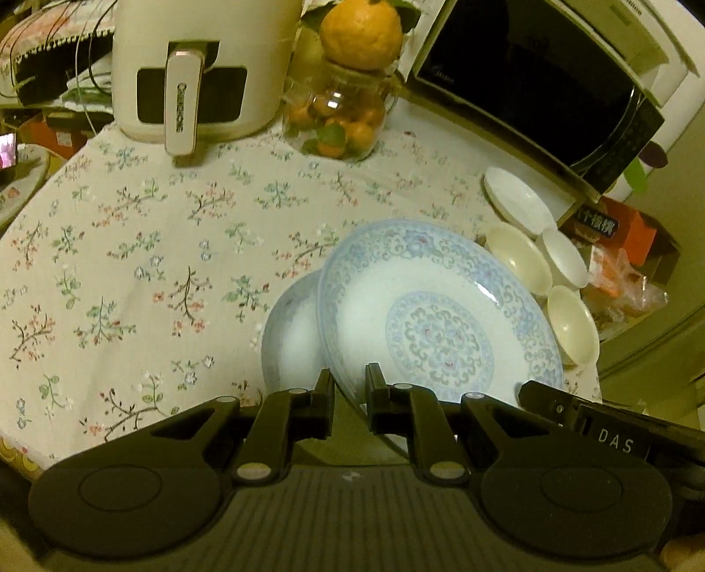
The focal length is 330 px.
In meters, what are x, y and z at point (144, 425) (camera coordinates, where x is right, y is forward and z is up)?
(-0.145, 0.186, -0.090)

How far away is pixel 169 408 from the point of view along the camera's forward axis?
0.653ft

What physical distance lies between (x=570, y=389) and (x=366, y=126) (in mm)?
445

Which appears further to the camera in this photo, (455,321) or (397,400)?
(455,321)

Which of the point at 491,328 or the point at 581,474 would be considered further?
the point at 491,328

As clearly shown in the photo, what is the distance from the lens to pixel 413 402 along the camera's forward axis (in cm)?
9.3

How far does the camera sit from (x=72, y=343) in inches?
7.48

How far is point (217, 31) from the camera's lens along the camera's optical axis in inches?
9.07

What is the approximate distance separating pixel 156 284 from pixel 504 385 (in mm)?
281

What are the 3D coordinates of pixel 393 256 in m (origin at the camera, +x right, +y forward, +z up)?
(0.031, 0.227, 0.030)

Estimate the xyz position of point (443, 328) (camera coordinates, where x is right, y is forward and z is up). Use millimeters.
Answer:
(63, 210, -20)

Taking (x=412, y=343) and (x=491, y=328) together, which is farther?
(x=491, y=328)

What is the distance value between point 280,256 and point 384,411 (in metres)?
0.226

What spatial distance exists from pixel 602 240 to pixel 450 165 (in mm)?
483

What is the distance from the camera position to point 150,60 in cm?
23.1

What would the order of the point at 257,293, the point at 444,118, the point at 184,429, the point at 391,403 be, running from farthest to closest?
the point at 444,118, the point at 257,293, the point at 391,403, the point at 184,429

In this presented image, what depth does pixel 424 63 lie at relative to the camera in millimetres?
396

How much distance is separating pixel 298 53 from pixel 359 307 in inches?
14.79

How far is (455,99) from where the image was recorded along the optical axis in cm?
44.7

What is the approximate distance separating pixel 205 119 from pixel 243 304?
241 mm

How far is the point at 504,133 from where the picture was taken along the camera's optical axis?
1.735 ft

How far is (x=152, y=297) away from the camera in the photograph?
0.776 ft

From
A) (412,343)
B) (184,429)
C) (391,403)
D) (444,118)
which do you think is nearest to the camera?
(184,429)
